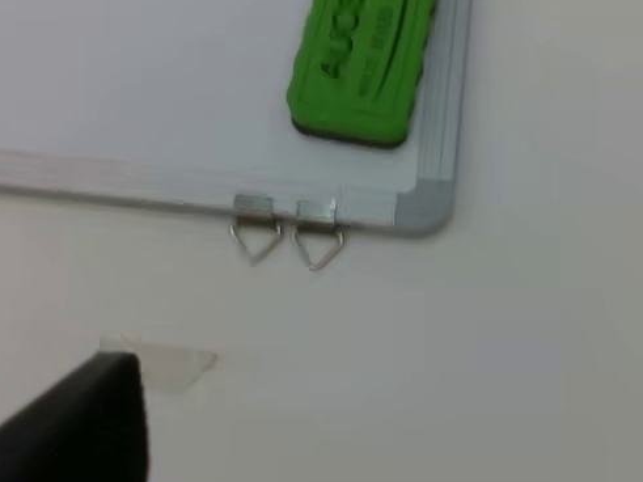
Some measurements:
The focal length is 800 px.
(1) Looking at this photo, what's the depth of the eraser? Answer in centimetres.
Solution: approximately 38.5 centimetres
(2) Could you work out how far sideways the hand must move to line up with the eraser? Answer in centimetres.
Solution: 0.9 centimetres left
